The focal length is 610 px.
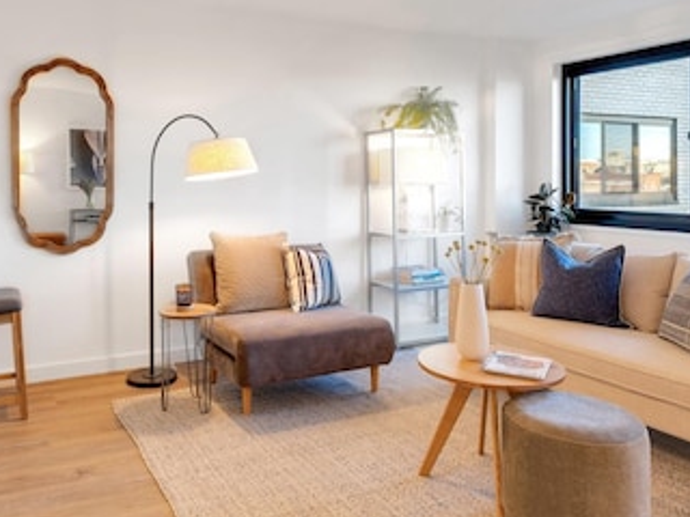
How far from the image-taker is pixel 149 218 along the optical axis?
12.1ft

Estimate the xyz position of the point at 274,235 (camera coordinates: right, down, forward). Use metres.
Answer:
(-0.47, -0.16, 3.89)

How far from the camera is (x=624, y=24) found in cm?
453

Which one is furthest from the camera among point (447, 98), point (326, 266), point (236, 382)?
point (447, 98)

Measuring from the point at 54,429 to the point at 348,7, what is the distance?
10.2 feet

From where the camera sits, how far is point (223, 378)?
3.52 metres

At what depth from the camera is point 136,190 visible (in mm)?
3758

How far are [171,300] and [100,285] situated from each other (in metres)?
0.47

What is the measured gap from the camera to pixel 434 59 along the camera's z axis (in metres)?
4.89

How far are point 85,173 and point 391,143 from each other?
84.7 inches

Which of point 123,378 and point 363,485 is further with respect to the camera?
point 123,378

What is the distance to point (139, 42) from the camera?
12.0ft

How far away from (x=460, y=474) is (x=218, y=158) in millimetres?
1915

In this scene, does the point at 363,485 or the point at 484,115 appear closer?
the point at 363,485

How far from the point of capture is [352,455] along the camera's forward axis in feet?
9.42

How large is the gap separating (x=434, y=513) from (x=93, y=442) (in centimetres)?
157

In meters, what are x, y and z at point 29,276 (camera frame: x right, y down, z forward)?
(-1.91, 0.11, 3.46)

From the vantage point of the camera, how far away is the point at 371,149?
15.3 feet

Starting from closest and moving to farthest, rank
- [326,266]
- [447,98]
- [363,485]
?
[363,485]
[326,266]
[447,98]

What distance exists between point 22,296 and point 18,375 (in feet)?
2.03

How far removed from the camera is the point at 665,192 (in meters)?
4.68

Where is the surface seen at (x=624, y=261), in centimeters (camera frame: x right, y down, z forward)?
(151, -1, 361)

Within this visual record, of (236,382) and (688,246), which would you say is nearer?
(236,382)
